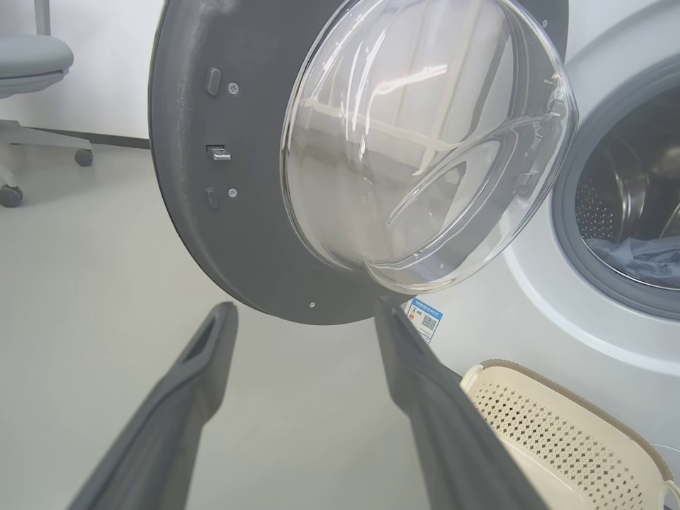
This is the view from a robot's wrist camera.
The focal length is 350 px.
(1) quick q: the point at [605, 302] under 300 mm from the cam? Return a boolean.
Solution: False
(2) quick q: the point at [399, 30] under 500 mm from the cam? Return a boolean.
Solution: True
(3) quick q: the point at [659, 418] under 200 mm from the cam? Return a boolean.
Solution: False
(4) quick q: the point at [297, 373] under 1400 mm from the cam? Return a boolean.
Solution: True
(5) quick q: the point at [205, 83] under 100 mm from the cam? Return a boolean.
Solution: False
